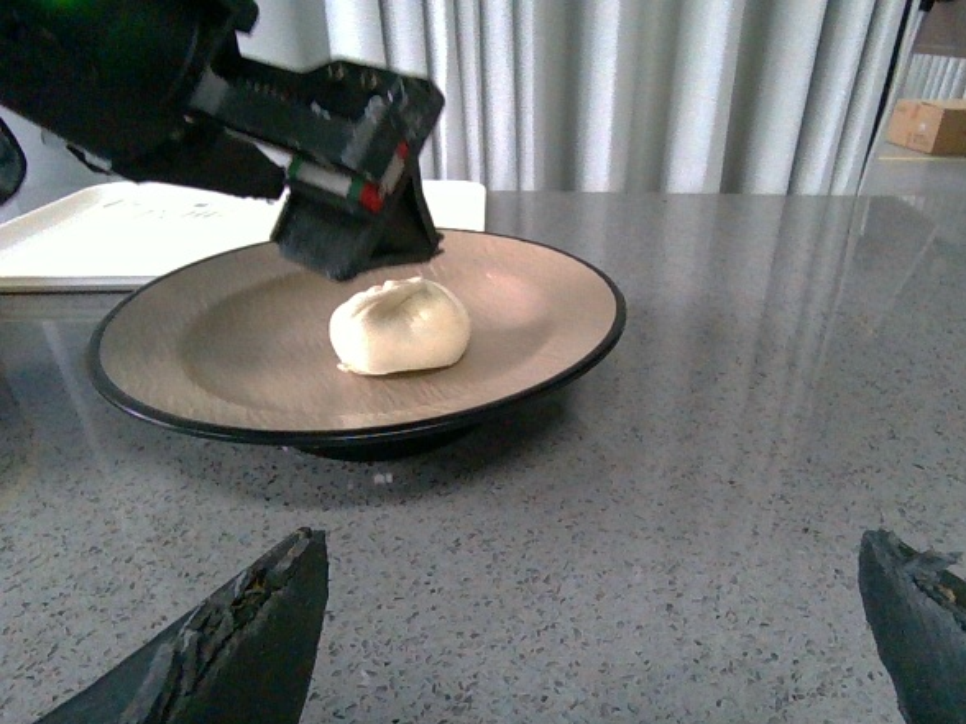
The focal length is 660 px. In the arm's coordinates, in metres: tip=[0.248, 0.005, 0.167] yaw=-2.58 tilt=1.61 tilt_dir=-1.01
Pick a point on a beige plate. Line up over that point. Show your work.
Beige plate: pixel (217, 352)
Where the gripper would land: below the picture
Gap right in the picture ≈ -0.146 m
Gap up in the picture ≈ 0.185 m
Picture right, in the arm's axes = (cos(yaw), sin(yaw)) = (cos(-2.58), sin(-2.58)) = (-0.846, -0.533)
Picture up, in the arm's axes = (-sin(yaw), cos(yaw)) = (0.533, -0.846)
Move = gap right * picture right + gap up * picture up = -0.146 * (-0.846, -0.533) + 0.185 * (0.533, -0.846) = (0.222, -0.079) m
New position = tip + move = (0.248, 0.005) + (0.222, -0.079) = (0.470, -0.074) m
Distance to move = sqrt(0.222^2 + (-0.079)^2) = 0.236 m
Lined up already (within 0.02 m)? 0.236 >= 0.02, so no
